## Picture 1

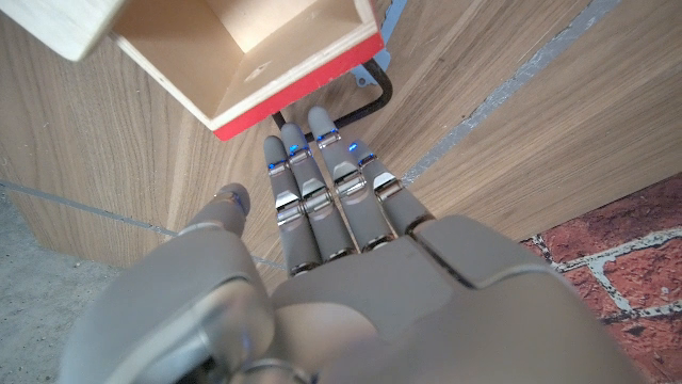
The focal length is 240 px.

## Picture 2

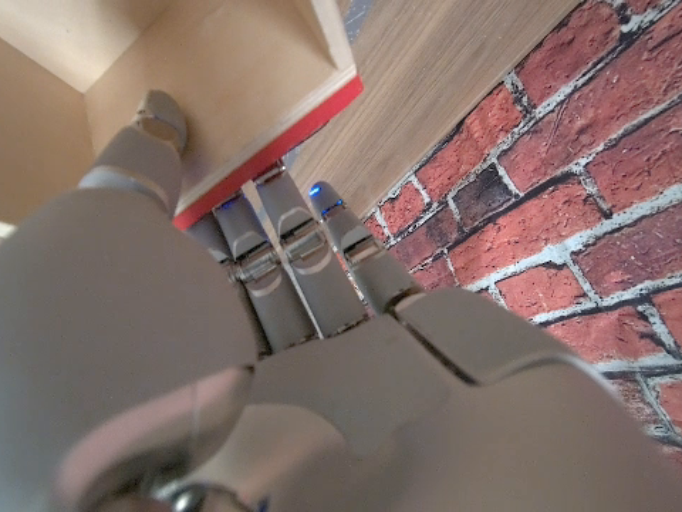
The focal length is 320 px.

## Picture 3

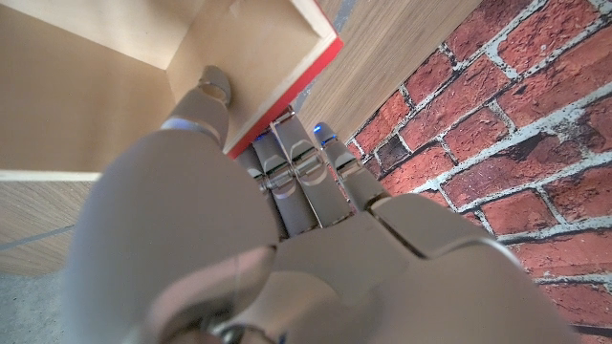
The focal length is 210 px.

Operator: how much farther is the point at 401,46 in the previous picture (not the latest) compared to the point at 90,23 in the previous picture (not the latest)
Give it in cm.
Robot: It's 18.3 cm farther away.
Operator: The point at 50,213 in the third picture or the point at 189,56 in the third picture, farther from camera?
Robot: The point at 50,213 in the third picture is more distant.
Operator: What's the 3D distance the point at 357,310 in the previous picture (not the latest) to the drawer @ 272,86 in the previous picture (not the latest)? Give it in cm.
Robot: Close to 7.5 cm.
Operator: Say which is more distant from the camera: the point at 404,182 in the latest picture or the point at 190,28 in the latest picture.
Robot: The point at 404,182 in the latest picture, by depth.
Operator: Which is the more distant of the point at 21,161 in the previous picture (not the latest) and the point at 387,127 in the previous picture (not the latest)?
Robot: Farther: the point at 387,127 in the previous picture (not the latest)
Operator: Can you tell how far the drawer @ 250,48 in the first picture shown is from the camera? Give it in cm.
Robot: 19.9 cm from the camera.
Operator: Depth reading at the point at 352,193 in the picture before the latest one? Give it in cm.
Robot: I'd estimate 55.2 cm.
